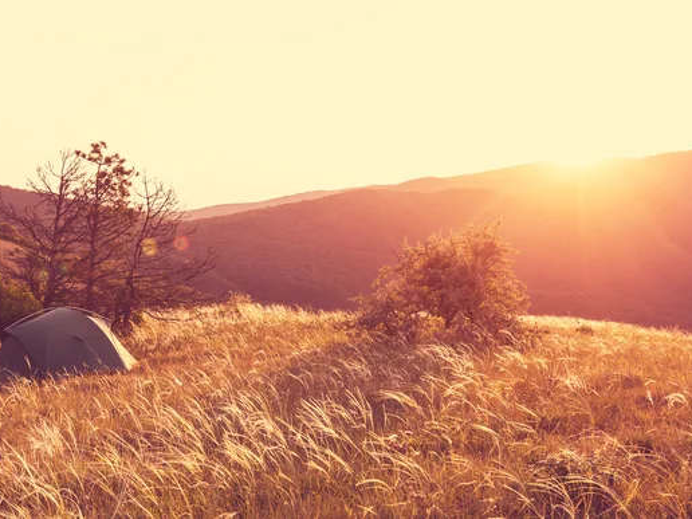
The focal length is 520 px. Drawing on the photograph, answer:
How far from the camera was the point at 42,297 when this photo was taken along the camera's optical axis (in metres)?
15.8

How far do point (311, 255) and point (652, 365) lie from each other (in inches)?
2691

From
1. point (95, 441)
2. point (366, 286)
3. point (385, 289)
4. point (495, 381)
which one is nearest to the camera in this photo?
point (95, 441)

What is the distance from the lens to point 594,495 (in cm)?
436

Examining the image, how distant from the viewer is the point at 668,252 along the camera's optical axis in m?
78.0

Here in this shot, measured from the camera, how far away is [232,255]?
249 ft

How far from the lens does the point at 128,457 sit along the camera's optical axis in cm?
511

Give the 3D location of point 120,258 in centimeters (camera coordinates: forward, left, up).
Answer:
(1622, 720, 4)

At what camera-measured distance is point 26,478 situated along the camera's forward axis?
4330mm

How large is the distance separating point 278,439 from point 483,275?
8.78 meters

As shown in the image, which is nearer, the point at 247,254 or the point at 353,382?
the point at 353,382

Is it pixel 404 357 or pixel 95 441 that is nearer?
pixel 95 441

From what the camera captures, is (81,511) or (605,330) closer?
(81,511)

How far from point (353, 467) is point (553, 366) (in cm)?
439

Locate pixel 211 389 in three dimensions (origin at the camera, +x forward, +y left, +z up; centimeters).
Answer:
(781, 206, -199)

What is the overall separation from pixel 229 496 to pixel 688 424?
4.51 metres

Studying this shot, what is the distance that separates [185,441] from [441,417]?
111 inches

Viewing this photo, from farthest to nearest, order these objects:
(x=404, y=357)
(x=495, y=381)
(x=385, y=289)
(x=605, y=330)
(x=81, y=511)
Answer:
(x=605, y=330)
(x=385, y=289)
(x=404, y=357)
(x=495, y=381)
(x=81, y=511)

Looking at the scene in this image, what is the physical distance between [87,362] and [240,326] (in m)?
5.57

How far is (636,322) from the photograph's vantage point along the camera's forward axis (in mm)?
55707

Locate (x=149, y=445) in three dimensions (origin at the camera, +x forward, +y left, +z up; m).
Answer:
(5.32, 2.05, -1.94)

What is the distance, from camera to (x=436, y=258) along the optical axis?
44.0ft

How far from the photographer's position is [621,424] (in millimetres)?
5699
